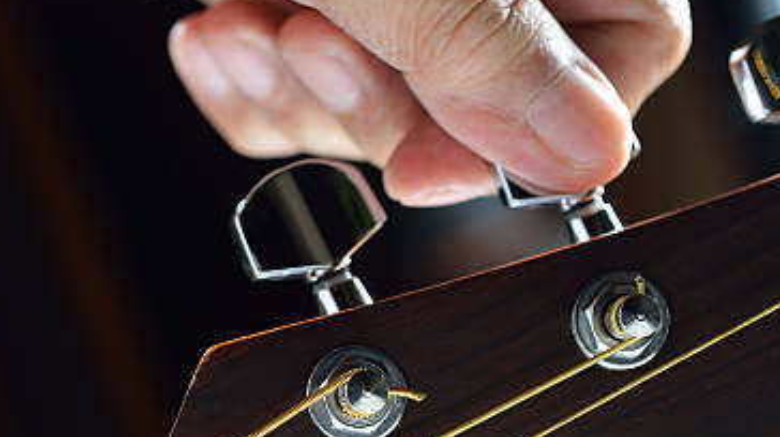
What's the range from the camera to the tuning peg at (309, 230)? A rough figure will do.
270 millimetres
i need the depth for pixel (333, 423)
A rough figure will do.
270 millimetres
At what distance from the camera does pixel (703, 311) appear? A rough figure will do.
269 millimetres
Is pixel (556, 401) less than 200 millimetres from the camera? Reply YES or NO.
NO
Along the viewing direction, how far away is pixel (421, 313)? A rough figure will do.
272 millimetres
